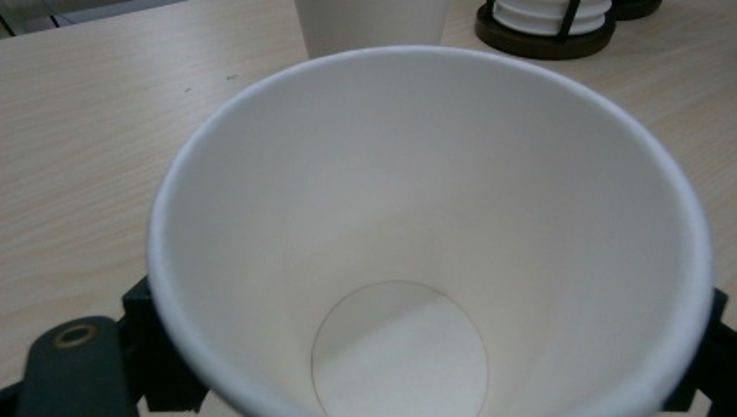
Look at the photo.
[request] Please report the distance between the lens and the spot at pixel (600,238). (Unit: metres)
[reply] 0.081m.
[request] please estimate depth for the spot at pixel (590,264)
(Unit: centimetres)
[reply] 8.2cm.
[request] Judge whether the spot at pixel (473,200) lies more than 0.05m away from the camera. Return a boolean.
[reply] True
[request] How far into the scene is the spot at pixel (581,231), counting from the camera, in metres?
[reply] 0.086m.
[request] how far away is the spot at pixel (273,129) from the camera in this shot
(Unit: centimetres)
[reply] 9.4cm.
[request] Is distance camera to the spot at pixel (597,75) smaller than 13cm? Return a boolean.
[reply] False
